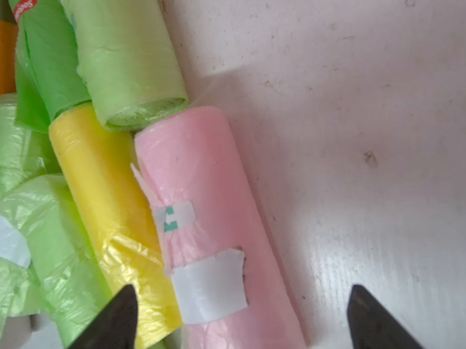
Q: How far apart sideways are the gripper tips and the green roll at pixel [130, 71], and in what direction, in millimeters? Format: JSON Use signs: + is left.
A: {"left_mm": 59}
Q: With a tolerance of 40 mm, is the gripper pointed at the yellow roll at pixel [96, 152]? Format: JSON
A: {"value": false}
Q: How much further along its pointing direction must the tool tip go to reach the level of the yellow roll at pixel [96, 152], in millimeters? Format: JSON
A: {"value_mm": 87}
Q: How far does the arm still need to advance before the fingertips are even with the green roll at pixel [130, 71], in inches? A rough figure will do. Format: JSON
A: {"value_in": 3}
